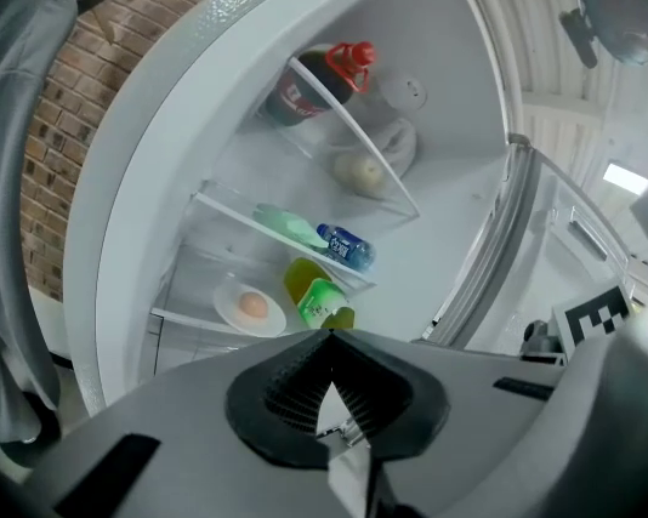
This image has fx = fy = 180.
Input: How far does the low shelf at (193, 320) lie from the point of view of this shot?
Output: 22.9 centimetres
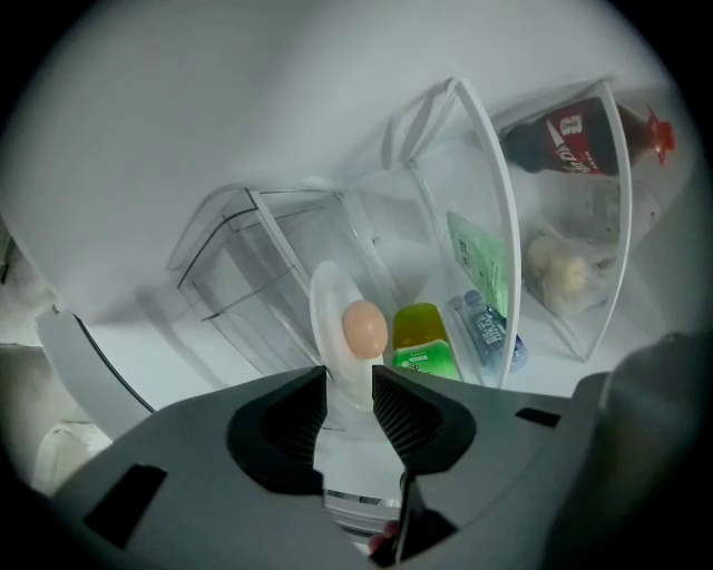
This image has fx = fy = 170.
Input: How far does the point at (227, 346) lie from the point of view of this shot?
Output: 17.7 centimetres
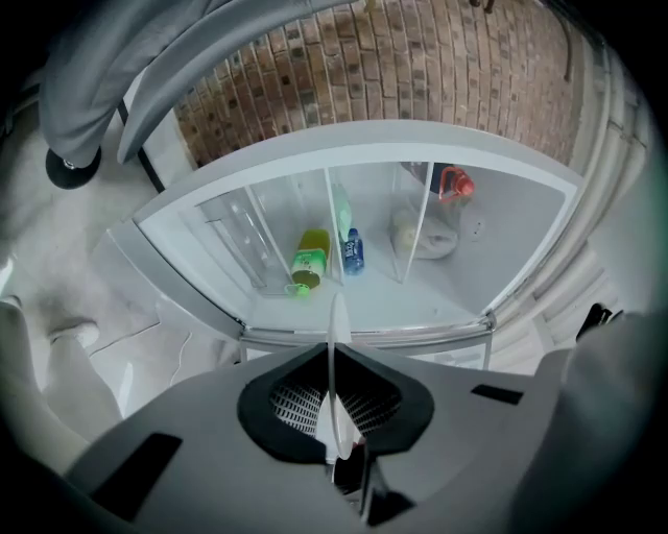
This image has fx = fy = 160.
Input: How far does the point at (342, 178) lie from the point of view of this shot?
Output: 52.0 centimetres
